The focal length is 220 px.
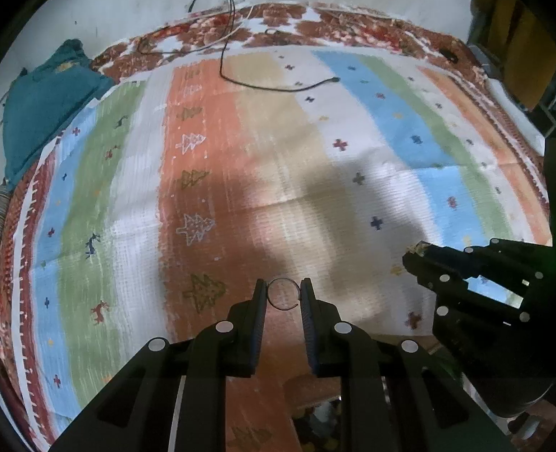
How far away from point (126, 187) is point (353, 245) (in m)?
0.280

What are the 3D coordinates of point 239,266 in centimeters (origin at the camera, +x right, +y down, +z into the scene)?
(-3.6, 3.7, 20.3)

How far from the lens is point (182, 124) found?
281 millimetres

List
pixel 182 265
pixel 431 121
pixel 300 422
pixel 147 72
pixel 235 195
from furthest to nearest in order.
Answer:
pixel 147 72
pixel 431 121
pixel 235 195
pixel 182 265
pixel 300 422

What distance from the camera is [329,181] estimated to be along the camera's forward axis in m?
0.243

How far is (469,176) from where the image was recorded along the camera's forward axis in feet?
0.862

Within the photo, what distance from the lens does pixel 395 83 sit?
36.7 centimetres

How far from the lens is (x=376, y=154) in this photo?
262 mm

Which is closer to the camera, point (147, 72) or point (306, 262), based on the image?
point (306, 262)

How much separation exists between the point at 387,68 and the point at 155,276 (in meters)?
0.633

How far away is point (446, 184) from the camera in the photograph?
0.248 meters

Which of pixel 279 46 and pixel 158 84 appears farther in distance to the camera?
pixel 279 46

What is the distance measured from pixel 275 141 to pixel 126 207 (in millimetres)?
202

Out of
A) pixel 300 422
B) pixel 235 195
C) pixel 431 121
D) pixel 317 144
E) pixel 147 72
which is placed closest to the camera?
pixel 300 422

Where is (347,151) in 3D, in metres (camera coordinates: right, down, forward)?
(0.088, -0.095, 0.262)

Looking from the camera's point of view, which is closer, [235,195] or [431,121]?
[235,195]

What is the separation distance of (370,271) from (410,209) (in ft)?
0.315

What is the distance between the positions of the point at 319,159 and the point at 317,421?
0.280 metres

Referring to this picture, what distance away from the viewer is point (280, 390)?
0.505ft

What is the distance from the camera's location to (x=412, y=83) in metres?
0.383

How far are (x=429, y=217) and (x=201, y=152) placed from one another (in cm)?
29.6

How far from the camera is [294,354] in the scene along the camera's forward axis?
17.0 centimetres

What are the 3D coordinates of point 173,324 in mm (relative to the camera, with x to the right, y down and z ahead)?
(-96, 89, 173)
